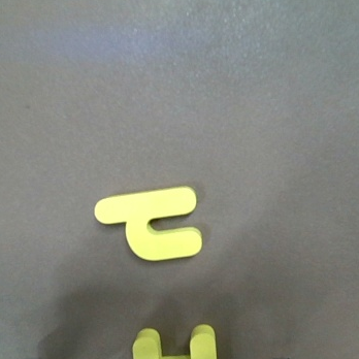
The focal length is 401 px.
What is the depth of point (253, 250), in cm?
14.3
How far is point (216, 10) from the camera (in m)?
0.13
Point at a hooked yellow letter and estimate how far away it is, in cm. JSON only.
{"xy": [137, 225], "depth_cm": 13.4}
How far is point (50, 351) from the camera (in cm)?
15.1
